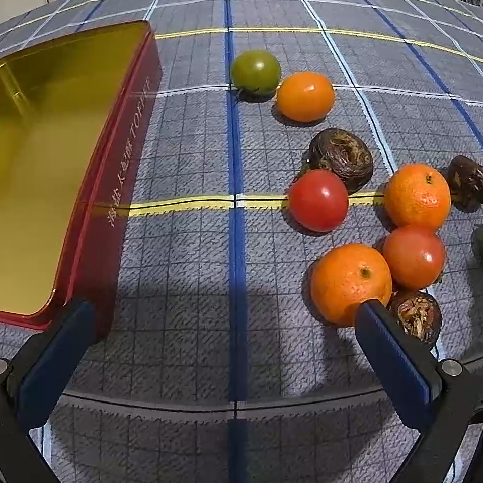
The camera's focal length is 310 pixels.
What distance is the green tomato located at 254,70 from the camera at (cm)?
19.6 centimeters.
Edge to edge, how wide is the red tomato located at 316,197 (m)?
The red tomato located at 316,197: about 0.030 meters.
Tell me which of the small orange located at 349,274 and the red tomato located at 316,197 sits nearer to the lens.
Looks like the small orange.
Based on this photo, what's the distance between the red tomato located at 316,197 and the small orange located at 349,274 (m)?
Looks like 0.041 meters.
